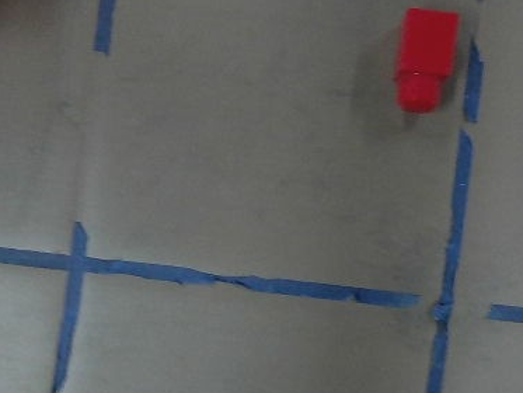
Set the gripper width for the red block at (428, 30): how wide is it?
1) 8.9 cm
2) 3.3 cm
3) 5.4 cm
2
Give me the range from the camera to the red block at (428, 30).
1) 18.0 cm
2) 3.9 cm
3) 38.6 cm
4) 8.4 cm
3
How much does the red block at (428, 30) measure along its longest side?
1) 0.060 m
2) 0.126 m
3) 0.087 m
1
